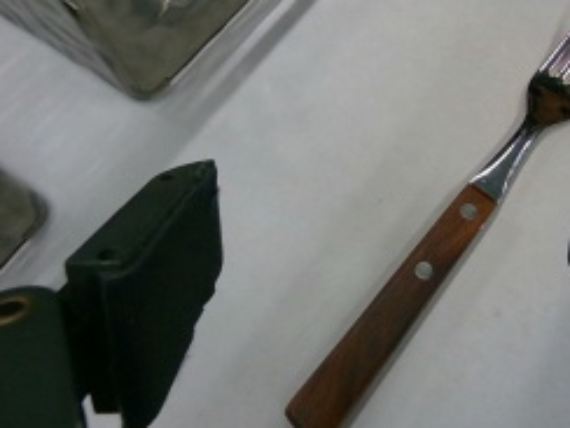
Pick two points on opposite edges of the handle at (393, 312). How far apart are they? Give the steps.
Actual size ≈ 1.5 cm
Edges: (374, 297), (410, 327)
Size in pixels = √((410 - 374)² + (327 - 297)²) = 47 px
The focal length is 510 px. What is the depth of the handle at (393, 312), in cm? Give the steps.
Depth = focal length × actual size / size in pixels = 510 × 1.5 / 47 = 16.3 cm
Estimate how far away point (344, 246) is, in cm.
18.2
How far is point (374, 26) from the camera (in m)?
0.225
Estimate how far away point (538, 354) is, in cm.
16.7
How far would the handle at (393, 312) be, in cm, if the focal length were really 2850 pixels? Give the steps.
Depth = focal length × actual size / size in pixels = 2850 × 1.5 / 47 = 91.0 cm
